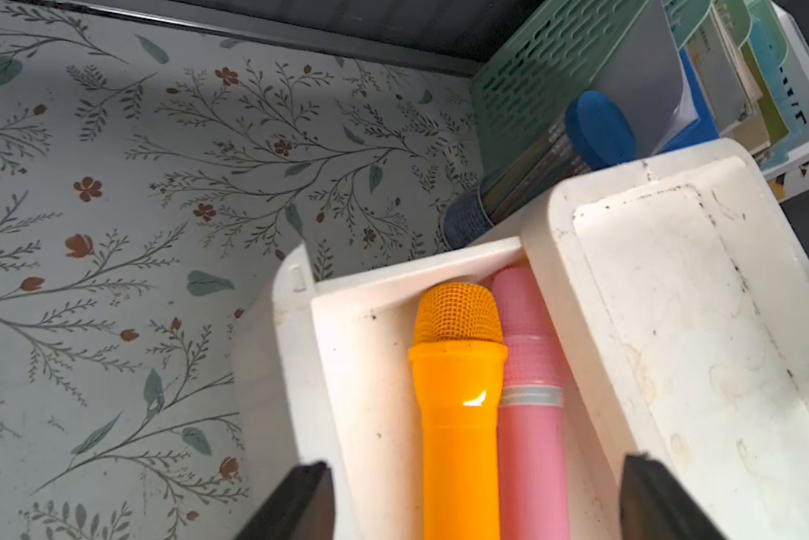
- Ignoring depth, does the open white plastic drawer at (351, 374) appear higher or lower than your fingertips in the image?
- higher
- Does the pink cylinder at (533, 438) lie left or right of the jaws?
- right
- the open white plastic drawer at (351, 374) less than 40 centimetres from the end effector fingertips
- yes
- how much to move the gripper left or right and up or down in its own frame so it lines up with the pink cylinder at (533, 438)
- 30 millimetres to the right and 123 millimetres down
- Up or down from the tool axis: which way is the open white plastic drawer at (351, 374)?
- down
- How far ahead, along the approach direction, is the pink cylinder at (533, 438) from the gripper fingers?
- 111 millimetres
